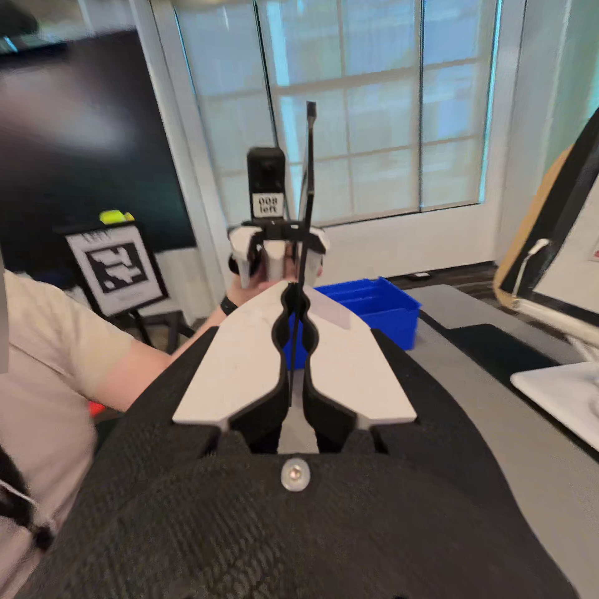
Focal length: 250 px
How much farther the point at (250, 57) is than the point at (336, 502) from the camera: 7.7 feet.
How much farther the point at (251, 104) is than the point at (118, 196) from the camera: 3.9 feet.
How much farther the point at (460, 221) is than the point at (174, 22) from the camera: 2.4 feet.
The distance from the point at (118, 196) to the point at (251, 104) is 6.3 feet.
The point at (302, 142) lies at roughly 8.8 feet from the camera.
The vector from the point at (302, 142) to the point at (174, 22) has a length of 4.7 feet.
